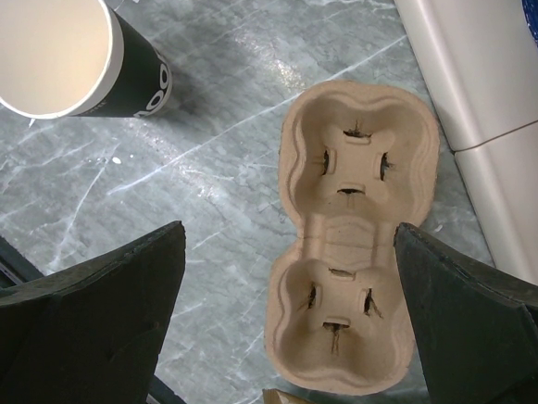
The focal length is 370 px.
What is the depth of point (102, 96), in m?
0.223
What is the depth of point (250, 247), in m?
0.325
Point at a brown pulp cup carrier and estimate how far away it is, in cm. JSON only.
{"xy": [356, 169], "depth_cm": 28.3}
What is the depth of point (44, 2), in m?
0.217
